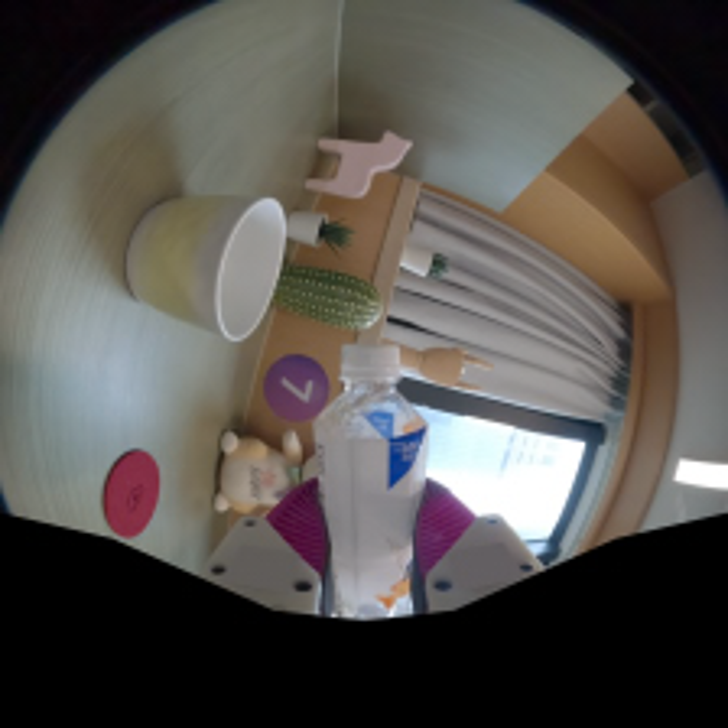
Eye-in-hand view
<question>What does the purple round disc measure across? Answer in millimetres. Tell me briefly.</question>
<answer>I'd put it at 110 mm.</answer>
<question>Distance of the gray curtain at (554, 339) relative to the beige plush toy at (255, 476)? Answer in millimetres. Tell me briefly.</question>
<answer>About 996 mm apart.</answer>
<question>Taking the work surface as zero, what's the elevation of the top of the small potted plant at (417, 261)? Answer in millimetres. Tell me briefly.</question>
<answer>Its top is 289 mm up.</answer>
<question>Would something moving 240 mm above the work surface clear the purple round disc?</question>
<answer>Yes</answer>
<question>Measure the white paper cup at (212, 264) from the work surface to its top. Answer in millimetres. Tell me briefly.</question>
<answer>It's 83 mm tall.</answer>
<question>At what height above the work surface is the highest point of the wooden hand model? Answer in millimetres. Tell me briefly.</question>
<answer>Its top is 415 mm up.</answer>
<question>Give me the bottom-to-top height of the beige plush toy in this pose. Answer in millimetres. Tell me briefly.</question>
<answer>I'd say 113 mm.</answer>
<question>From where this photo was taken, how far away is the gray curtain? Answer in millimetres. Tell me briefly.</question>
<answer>That's 851 mm.</answer>
